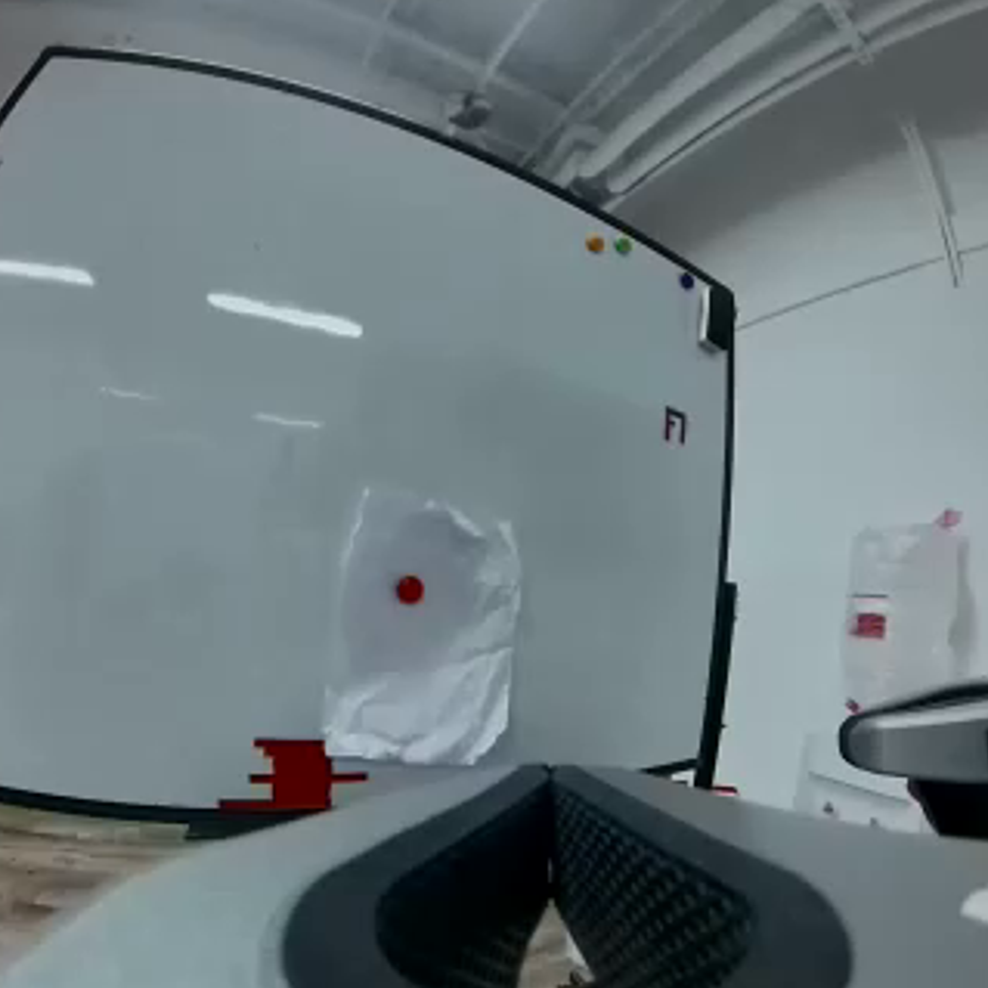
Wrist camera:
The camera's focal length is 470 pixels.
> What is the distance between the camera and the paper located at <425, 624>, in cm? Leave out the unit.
52.8
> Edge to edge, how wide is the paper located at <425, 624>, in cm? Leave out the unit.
20.8
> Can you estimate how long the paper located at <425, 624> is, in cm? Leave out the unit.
29.9
